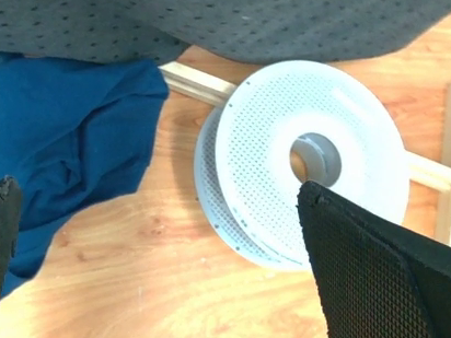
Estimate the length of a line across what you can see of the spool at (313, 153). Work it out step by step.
True size ≈ 20.9 cm
Endpoints: (204, 209), (389, 115)
Size in the image = √((389 - 204)² + (209 - 115)²) = 208 px
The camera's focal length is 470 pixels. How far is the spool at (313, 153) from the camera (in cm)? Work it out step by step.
Depth = focal length · true size / size in the image = 470 · 20.9 / 208 = 47.2 cm
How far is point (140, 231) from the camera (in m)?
0.45
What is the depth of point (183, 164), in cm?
47.7
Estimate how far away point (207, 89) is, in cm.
47.9
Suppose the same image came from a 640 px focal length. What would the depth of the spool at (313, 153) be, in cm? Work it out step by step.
Depth = focal length · true size / size in the image = 640 · 20.9 / 208 = 64.3 cm
